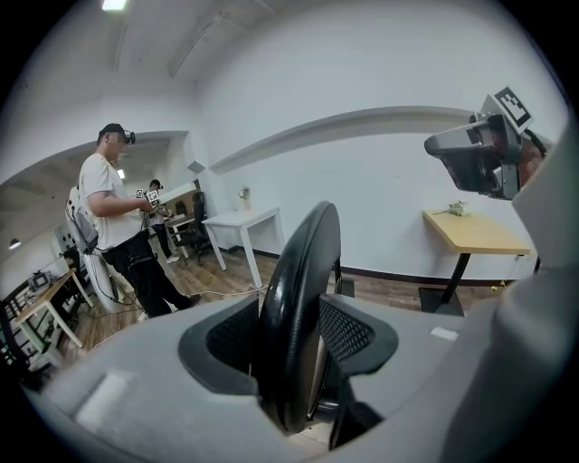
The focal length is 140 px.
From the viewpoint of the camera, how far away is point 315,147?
1.148 m

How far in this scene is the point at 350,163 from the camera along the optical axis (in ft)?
3.426

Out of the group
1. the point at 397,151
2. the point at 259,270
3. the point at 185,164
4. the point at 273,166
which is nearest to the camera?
the point at 397,151

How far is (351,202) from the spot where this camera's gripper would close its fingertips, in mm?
1224

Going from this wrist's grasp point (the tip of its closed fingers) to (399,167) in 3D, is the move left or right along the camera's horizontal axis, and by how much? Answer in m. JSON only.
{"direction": "right", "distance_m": 0.853}

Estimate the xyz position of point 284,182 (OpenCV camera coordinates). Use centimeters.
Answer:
(-5.6, -51.5, 145.5)

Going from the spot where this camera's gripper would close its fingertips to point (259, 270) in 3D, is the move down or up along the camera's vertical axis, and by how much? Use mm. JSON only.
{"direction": "down", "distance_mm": 502}

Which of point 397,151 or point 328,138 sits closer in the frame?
point 397,151

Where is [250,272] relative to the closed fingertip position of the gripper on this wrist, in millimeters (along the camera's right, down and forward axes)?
(-533, 530, 1626)

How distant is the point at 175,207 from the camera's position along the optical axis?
3.533 m

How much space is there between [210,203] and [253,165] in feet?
3.570

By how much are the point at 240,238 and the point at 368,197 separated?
202.1 cm

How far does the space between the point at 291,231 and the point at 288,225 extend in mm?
89

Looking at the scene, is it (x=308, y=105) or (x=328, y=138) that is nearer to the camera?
(x=308, y=105)

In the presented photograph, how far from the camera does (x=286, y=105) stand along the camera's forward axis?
3.180 feet

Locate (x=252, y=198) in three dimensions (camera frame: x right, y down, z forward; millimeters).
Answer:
(-498, -415, 1796)

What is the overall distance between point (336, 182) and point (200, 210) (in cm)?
210.3

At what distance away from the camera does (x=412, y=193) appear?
85.5 cm

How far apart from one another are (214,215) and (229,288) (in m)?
1.293

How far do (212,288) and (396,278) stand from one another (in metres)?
2.090

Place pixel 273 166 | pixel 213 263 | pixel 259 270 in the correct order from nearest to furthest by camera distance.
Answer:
pixel 273 166, pixel 259 270, pixel 213 263

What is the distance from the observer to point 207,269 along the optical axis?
1911 mm

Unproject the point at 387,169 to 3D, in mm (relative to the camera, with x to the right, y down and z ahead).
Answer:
(782, -475, 905)

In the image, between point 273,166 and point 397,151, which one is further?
point 273,166

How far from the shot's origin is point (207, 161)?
1817 millimetres

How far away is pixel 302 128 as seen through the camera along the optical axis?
1080 millimetres

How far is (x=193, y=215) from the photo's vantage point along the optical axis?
8.538ft
